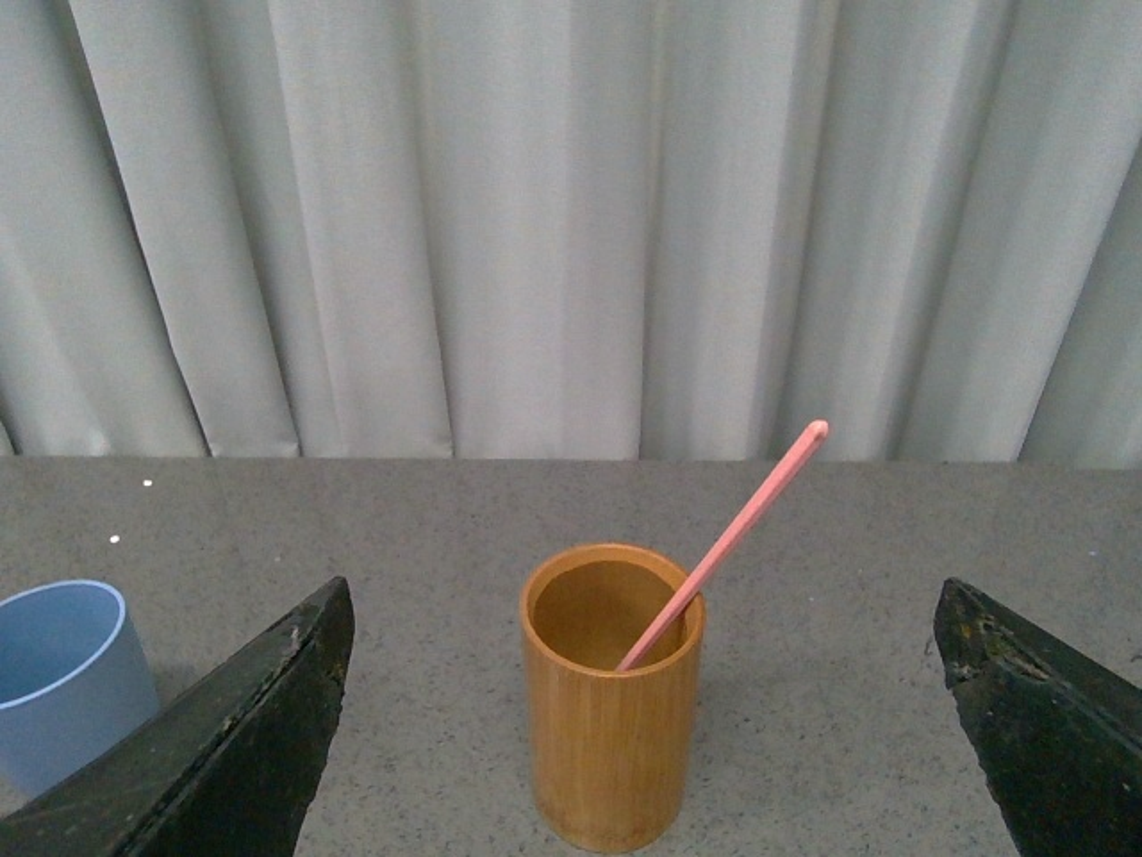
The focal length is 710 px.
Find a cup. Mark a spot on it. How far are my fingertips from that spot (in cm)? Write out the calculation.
Where the fingertips would meet: at (627, 597), depth: about 10.0 cm
Cup: at (612, 731), depth: about 29.0 cm
Forward = object depth - fingertip depth = 29.0 - 10.0 = 19.0 cm
Right of the fingertips: about 0.9 cm
Down from the fingertips: about 9.8 cm
Total distance = sqrt(forward^2 + right^2 + down^2) = sqrt(19.0^2 + 0.9^2 + 9.8^2) = 21.4 cm
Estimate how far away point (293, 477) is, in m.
0.618
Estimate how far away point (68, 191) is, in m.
0.524
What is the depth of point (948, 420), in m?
0.673
